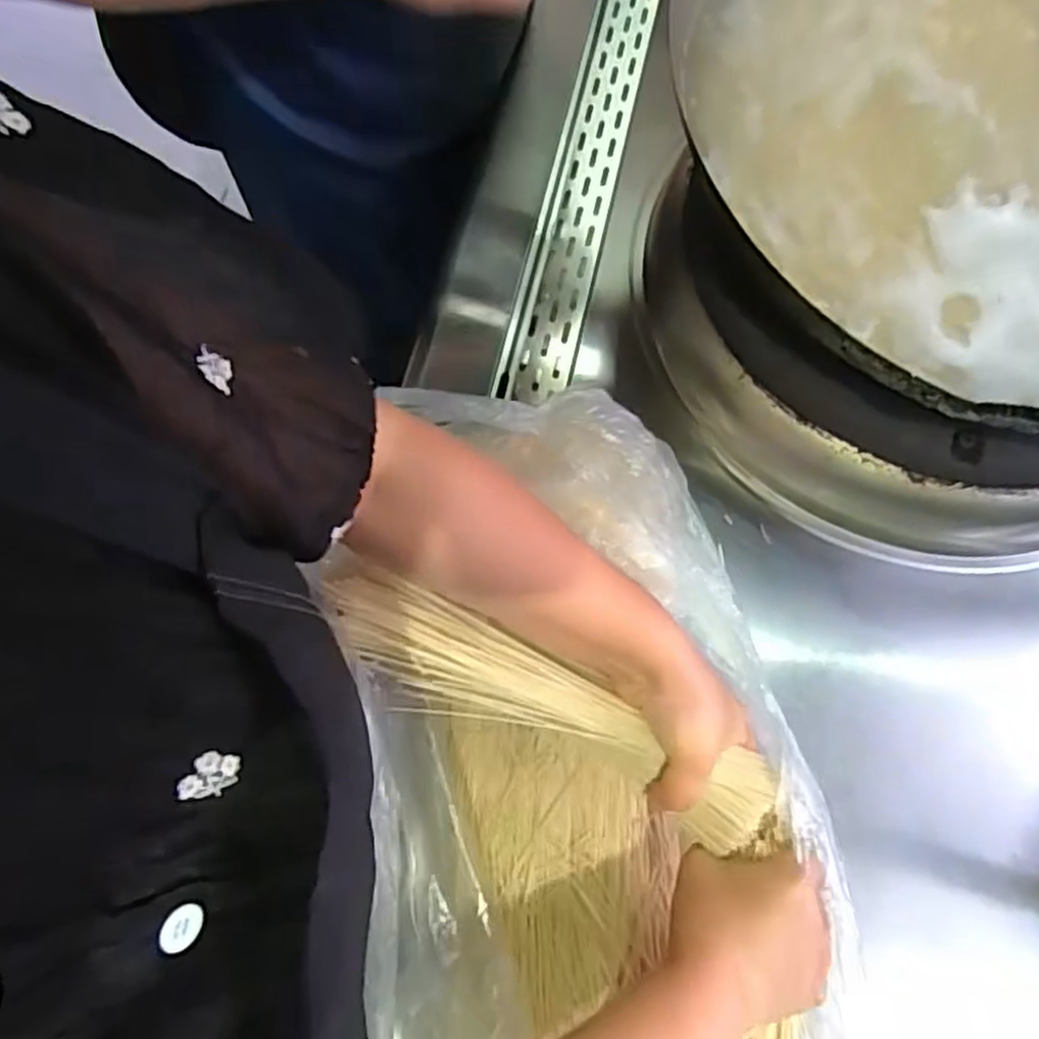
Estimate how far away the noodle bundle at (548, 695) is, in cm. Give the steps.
Edge pixels: (326, 599), (765, 819)
Physical size ≈ 28.9 cm
Size in the image = √((765 - 326)² + (819 - 599)²) = 491 px
Focal length ≈ 740 px
Depth = focal length × physical size / size in the image = 740 × 28.9 / 491 = 43.6 cm
